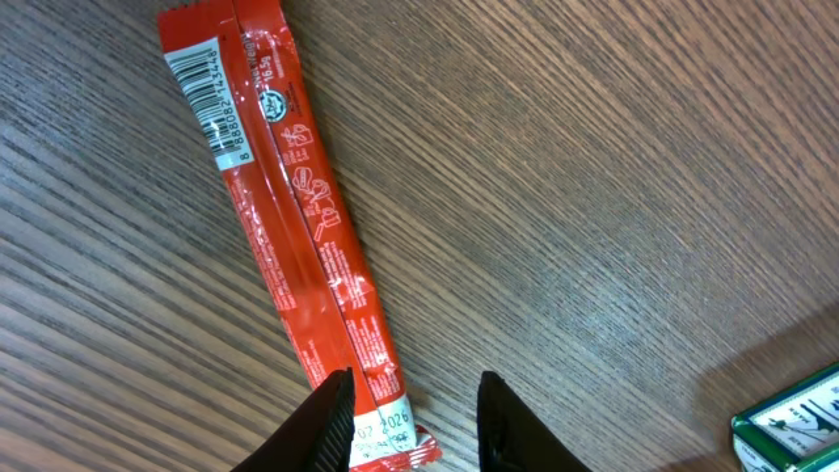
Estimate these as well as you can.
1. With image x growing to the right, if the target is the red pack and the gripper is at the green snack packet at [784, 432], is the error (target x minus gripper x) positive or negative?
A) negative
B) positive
A
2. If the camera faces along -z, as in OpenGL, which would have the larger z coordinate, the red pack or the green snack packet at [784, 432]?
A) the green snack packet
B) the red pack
B
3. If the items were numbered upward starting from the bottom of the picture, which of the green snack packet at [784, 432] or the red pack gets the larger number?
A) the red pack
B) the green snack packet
A
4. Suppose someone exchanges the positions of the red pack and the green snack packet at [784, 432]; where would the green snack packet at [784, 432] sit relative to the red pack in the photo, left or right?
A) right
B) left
B
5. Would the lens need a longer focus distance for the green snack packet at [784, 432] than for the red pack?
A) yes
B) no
A
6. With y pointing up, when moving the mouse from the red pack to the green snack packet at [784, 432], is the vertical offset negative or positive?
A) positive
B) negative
B
